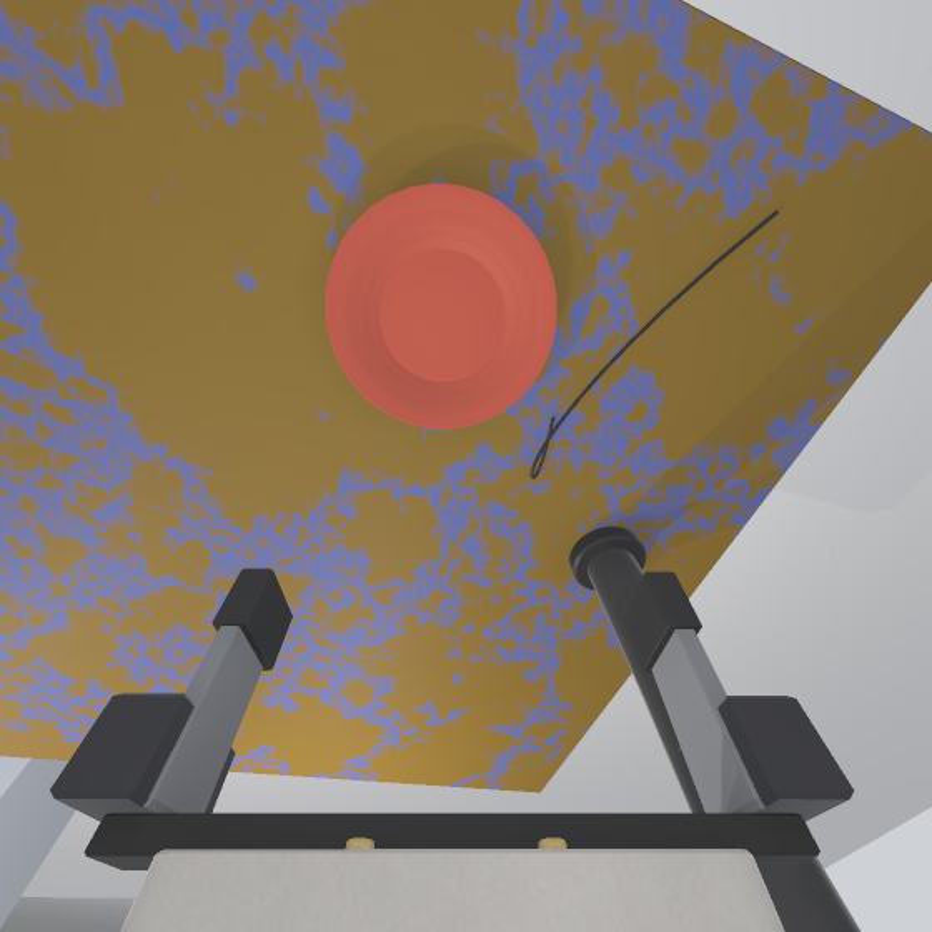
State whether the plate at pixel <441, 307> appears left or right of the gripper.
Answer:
left
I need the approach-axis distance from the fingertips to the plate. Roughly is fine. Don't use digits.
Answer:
eleven inches
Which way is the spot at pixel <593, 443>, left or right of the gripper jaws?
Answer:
right
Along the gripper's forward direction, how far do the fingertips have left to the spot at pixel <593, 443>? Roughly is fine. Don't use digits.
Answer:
eleven inches
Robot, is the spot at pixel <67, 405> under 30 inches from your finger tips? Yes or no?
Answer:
yes
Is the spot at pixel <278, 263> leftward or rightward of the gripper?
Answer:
left
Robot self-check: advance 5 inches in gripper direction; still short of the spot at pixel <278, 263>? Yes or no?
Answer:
yes
